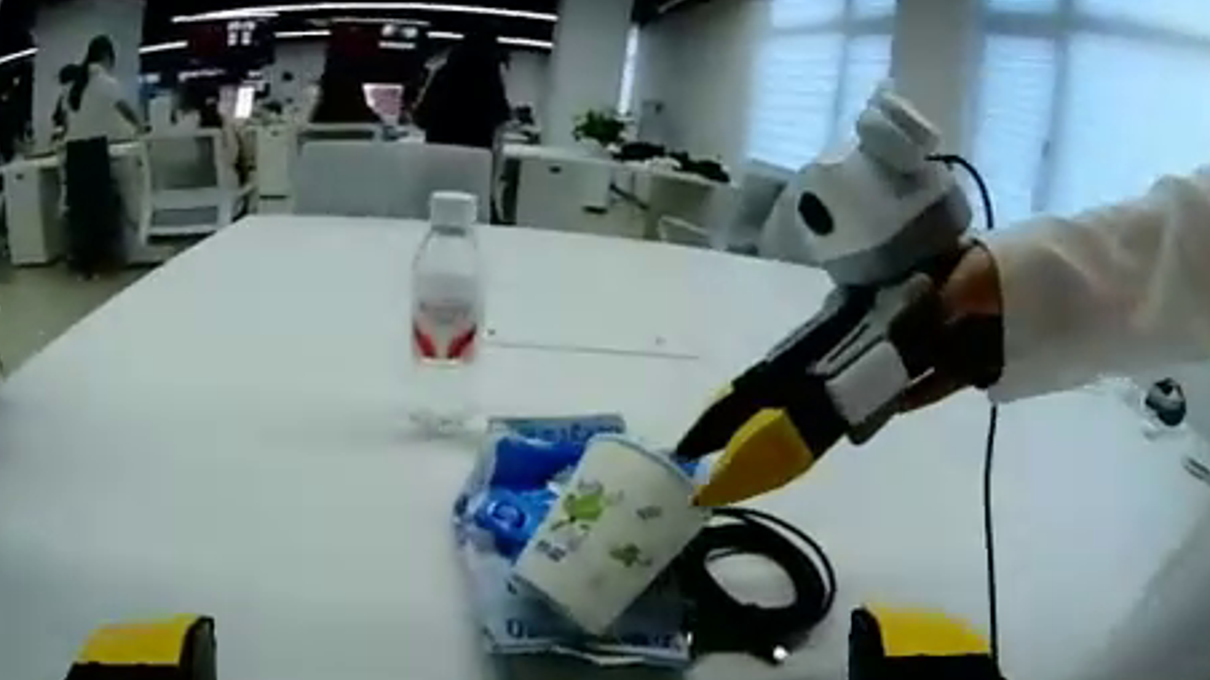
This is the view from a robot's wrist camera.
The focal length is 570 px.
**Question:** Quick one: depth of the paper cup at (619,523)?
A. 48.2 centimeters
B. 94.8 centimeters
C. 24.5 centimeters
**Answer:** C

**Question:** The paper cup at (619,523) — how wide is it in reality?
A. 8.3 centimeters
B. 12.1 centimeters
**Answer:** A

